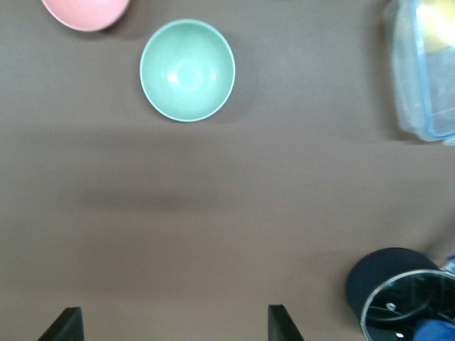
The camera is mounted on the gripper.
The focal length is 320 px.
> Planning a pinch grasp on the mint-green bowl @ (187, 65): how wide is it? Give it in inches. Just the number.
5.5
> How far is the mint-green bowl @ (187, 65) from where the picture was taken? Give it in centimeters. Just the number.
48.3
